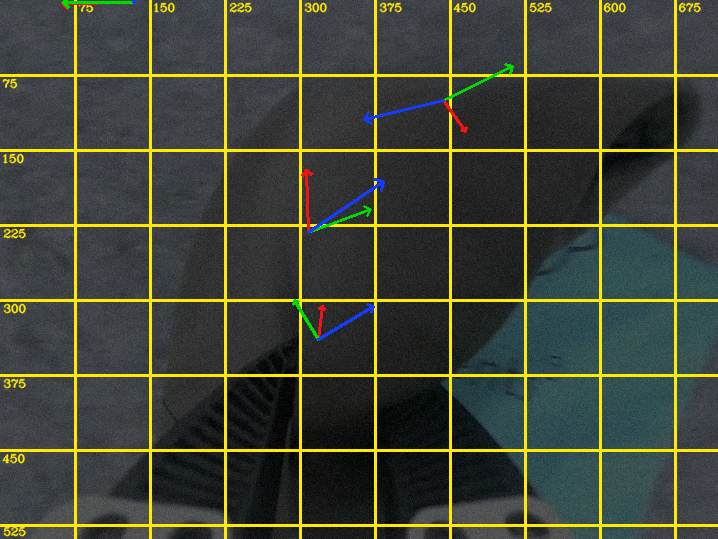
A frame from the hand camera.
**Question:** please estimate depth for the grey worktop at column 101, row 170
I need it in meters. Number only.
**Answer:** 0.227

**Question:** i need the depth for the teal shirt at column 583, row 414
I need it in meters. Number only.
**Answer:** 0.242

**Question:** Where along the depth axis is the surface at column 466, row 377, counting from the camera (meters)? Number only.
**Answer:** 0.234

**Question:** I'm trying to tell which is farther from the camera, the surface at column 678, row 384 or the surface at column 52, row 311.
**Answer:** surface at column 678, row 384

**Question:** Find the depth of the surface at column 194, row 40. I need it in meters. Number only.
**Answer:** 0.236

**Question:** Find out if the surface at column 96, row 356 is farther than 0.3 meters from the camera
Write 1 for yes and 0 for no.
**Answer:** 0

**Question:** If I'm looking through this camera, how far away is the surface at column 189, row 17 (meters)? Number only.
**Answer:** 0.236

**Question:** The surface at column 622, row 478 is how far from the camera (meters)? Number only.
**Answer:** 0.246

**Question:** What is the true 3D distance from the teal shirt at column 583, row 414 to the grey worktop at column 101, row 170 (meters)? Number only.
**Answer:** 0.249

